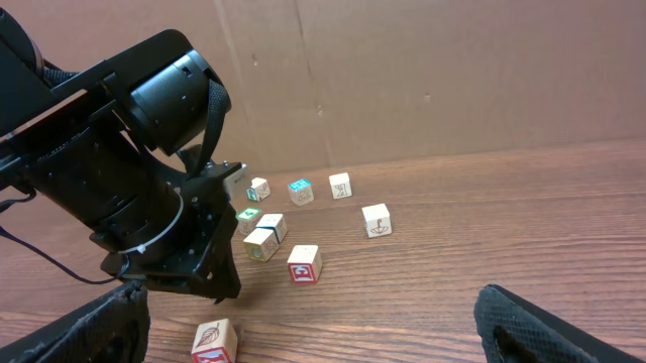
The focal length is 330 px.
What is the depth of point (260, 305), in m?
0.356
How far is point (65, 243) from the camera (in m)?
0.590
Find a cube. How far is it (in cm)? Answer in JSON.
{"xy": [216, 338], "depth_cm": 28.7}
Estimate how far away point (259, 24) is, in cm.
56.8
